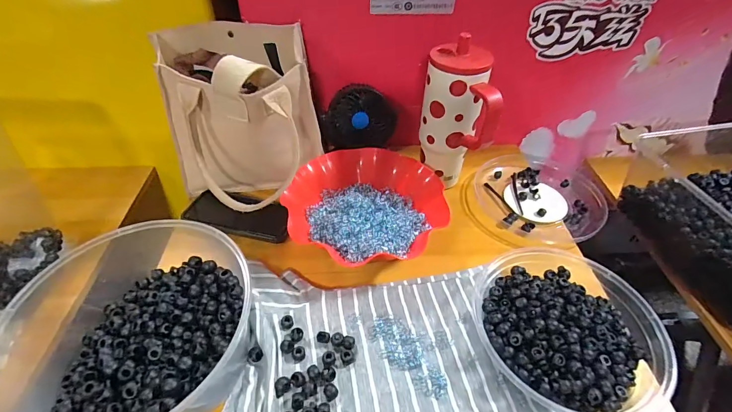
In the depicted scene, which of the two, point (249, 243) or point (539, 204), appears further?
point (539, 204)

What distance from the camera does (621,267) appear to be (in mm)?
1110

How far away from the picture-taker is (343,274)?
49.1cm

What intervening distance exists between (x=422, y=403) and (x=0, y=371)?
488 mm

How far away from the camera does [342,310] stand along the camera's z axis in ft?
1.486

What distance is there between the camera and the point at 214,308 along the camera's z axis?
411 millimetres

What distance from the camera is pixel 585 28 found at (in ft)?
1.891

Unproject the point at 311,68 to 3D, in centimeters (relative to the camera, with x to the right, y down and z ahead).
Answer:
(-9.2, -23.4, 62.3)

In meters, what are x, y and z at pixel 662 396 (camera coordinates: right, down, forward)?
(0.300, 0.193, 0.371)

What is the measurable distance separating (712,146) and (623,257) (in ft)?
1.438

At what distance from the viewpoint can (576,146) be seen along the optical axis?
73.3cm

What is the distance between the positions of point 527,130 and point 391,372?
1.805 feet

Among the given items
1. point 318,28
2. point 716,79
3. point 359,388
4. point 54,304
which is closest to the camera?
point 359,388

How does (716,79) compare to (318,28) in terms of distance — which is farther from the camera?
(716,79)

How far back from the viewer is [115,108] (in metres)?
0.682

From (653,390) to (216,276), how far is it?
481 mm

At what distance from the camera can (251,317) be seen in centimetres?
43.0

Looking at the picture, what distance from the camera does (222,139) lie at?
0.492 m

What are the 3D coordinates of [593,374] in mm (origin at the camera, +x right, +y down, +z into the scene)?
(233, 172, 376)

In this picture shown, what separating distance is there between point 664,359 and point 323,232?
40.6 cm

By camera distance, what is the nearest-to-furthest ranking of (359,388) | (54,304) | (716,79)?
(359,388) → (54,304) → (716,79)

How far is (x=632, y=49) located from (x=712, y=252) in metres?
0.343

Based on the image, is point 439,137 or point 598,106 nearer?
point 439,137
